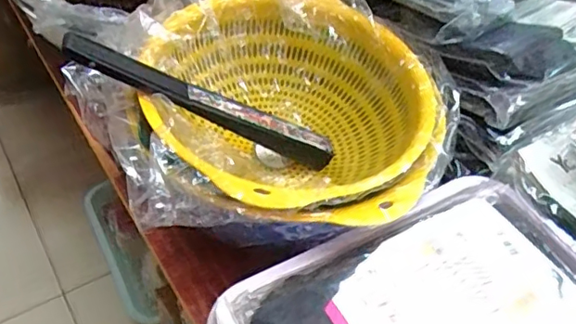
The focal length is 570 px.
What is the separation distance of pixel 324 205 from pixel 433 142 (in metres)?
0.117

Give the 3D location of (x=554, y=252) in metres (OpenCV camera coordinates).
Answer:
(0.211, 0.072, 0.469)

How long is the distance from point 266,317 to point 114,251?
0.690 meters

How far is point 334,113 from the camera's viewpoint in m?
0.596

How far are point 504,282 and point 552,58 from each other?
0.676 feet

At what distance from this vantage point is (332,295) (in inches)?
16.59

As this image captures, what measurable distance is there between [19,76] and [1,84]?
0.197ft

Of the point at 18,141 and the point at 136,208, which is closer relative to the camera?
the point at 136,208

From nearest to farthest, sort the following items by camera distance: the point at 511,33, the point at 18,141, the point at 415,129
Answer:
the point at 415,129 < the point at 511,33 < the point at 18,141

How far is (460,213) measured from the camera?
48.8 cm

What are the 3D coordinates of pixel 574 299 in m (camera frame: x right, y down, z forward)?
(0.213, 0.102, 0.443)

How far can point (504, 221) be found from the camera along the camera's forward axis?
19.06 inches

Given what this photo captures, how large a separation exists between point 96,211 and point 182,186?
754 millimetres

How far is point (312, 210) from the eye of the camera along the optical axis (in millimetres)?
417

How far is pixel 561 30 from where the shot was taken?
0.549 m

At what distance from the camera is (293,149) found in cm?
53.5

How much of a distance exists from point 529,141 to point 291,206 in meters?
0.252

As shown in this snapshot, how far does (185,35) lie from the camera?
519 millimetres

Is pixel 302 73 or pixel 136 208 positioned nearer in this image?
pixel 136 208

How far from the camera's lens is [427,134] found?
472 mm

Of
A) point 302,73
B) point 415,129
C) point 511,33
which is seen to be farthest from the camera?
point 302,73

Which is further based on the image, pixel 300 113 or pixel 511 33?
pixel 300 113

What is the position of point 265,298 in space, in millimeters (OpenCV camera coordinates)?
(-16, 98, 413)
